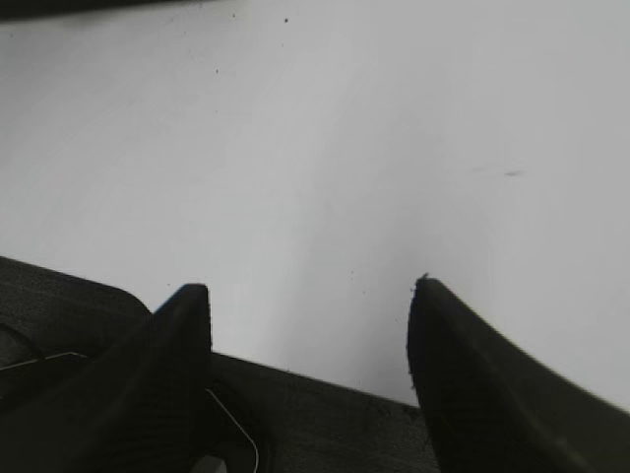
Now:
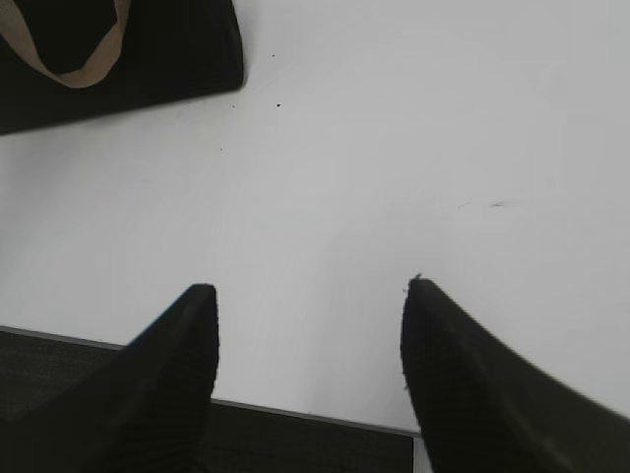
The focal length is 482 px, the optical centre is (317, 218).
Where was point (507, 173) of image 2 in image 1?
[526, 140]
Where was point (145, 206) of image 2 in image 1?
[131, 132]
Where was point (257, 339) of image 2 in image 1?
[241, 296]
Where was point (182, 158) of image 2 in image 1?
[173, 77]
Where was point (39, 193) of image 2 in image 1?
[17, 103]
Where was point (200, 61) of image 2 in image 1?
out of view
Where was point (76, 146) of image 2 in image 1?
[55, 47]
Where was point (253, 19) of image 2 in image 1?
out of view
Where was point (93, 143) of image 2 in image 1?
[73, 46]
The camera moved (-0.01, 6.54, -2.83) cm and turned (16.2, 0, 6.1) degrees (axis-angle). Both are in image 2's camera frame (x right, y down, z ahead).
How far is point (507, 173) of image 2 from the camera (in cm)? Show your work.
Same point in image 1: (526, 140)
Lens distortion: small
Without the rotation = (526, 140) rotated by (-16.2, 0, -6.1) degrees = (521, 255)
Shift in y = 255 - 173 = 82 px
Pixels from centre = 255 - 218 = 37 px
Depth = (focal length × move down - pixels from centre × move ahead) / shift = (482 × 6.54 - 37 × (-2.83)) / 82 = (3152.28 - (-104.71)) / 82 = 3256.99 / 82 = 39.7 cm
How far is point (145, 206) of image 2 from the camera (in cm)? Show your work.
Same point in image 1: (131, 132)
Lens distortion: small
Without the rotation = (131, 132) rotated by (-16.2, 0, -6.1) degrees = (131, 289)
Shift in y = 289 - 206 = 83 px
Pixels from centre = 289 - 218 = 71 px
Depth = (focal length × move down - pixels from centre × move ahead) / shift = (482 × 6.54 - 71 × (-2.83)) / 83 = (3152.28 - (-200.93)) / 83 = 3353.21 / 83 = 40.4 cm
